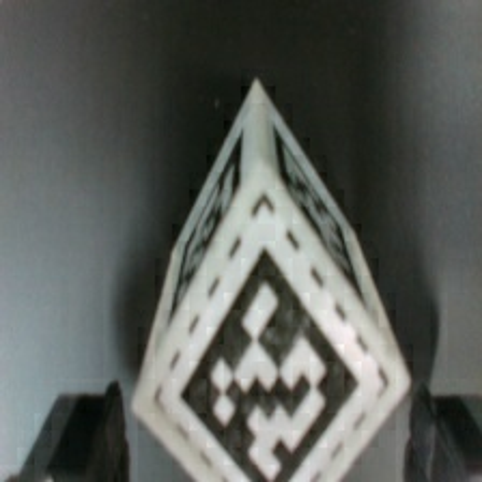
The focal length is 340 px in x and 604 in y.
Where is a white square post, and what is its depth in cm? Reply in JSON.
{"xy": [274, 353], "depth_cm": 5.2}
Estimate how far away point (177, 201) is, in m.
0.077
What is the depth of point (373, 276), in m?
0.082
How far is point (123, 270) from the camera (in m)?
0.082
